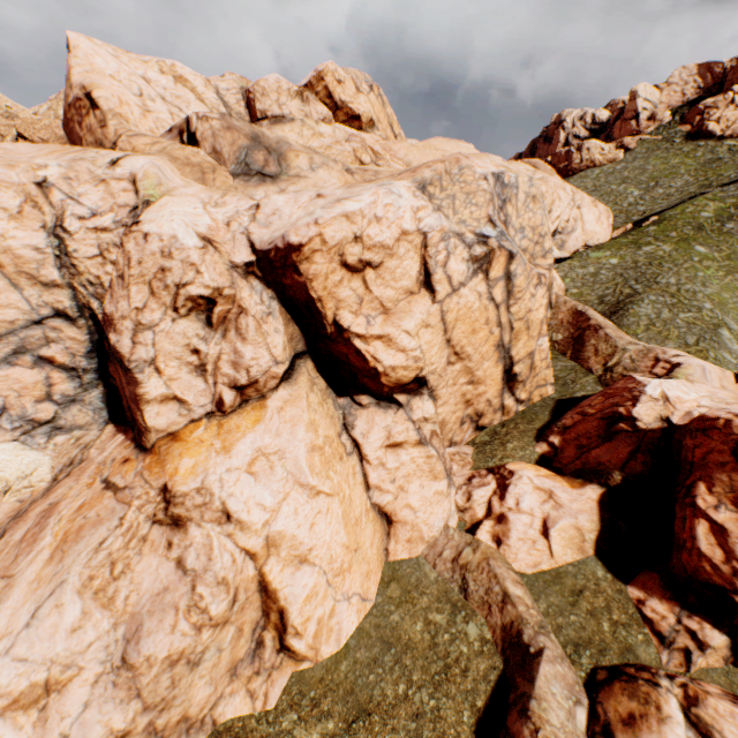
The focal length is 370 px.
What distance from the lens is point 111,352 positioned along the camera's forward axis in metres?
17.7

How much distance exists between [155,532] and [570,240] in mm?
44253

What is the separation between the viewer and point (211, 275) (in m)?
16.1

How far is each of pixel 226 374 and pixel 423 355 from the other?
29.8 ft

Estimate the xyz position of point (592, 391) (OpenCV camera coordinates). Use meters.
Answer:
(15.06, 1.52, 24.91)

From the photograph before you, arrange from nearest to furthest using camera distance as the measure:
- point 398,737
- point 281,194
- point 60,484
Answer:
point 398,737 < point 60,484 < point 281,194

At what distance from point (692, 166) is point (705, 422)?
64.1m

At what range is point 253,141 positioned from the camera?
23.9 meters

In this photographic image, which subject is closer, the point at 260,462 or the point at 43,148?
the point at 260,462

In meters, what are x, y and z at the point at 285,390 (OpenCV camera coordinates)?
(-3.92, 1.00, 17.30)

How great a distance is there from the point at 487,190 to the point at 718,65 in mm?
85897

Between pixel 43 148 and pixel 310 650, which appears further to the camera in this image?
pixel 43 148

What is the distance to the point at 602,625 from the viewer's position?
1381cm

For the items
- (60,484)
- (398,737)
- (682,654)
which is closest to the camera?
(398,737)

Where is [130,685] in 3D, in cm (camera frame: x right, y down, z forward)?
(-718, 955, 1113)

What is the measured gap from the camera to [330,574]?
14.6m

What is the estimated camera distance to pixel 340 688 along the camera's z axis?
12.8 metres

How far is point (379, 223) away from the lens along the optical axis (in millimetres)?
16469

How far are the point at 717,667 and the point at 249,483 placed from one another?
1738cm

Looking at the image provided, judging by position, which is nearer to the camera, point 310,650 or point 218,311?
point 310,650

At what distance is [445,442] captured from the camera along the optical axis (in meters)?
21.7

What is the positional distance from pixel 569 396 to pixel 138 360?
25387 mm

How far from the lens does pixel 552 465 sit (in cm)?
2066
